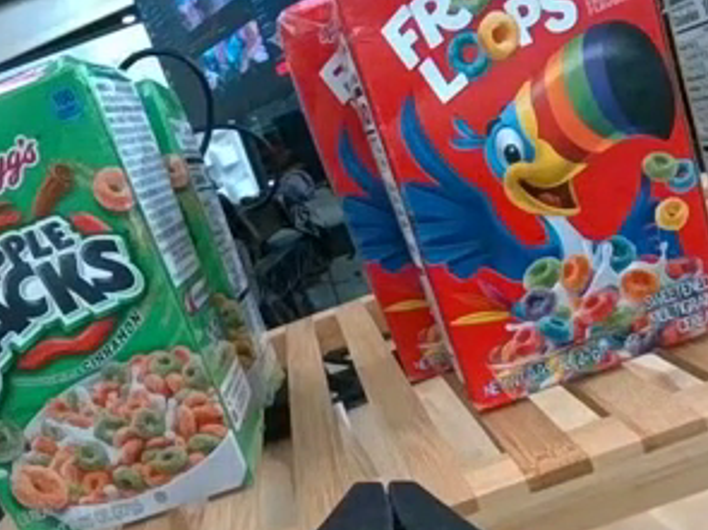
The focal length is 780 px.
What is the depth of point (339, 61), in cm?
23.2
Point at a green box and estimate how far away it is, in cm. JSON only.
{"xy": [8, 200], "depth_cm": 20.1}
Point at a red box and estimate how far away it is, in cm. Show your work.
Pixel: (505, 34)
Edges: (401, 186), (676, 94)
Span in pixels = sqrt((676 - 401)^2 + (186 - 94)^2) = 290 px
Physical span ≈ 7.2 cm
Distance from the camera = focal length * physical span / span in pixels = 780 * 7.2 / 290 = 19.4 cm
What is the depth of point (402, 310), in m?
0.26
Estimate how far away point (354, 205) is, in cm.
24.8
